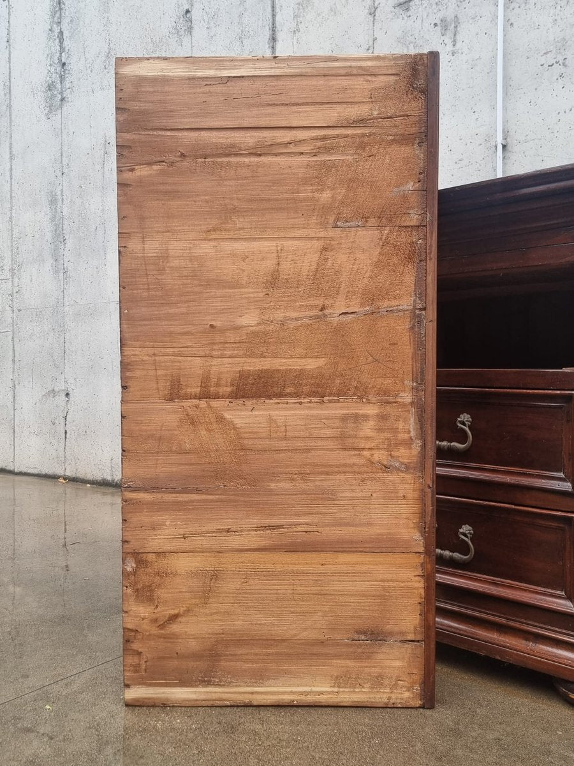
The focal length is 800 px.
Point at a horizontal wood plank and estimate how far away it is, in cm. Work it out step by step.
Pixel: (267, 92)
Edge pixels: (118, 96), (423, 89)
Span in pixels = √((423 − 118)² + (96 − 89)²) = 305 px
Actual span ≈ 54.0 cm
Distance = focal length × actual span ÷ span in pixels = 800 × 54.0 ÷ 305 = 141.6 cm
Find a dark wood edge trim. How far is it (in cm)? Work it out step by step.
Pixel: (432, 353)
Edge pixels: (427, 703), (432, 55)
Span in pixels = √((432 − 427)² + (703 − 55)²) = 648 px
Actual span ≈ 114.7 cm
Distance = focal length × actual span ÷ span in pixels = 800 × 114.7 ÷ 648 = 141.6 cm
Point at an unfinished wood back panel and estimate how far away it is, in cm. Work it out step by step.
Pixel: (277, 380)
Edge pixels: (277, 58), (277, 701)
Span in pixels = 701 − 58 = 643 px
Actual span ≈ 114.4 cm
Distance = focal length × actual span ÷ span in pixels = 800 × 114.4 ÷ 643 = 142.3 cm
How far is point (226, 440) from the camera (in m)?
1.431
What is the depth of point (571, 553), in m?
1.470
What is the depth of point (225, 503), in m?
1.434
